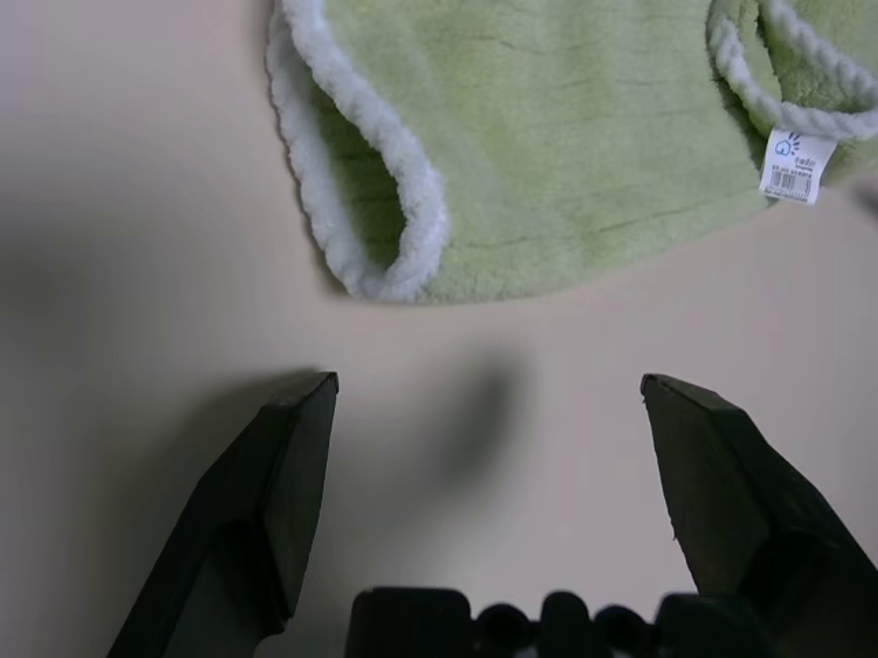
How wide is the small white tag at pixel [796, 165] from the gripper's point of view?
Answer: 1.9 cm.
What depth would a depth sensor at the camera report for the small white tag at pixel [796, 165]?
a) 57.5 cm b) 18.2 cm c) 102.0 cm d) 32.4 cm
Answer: b
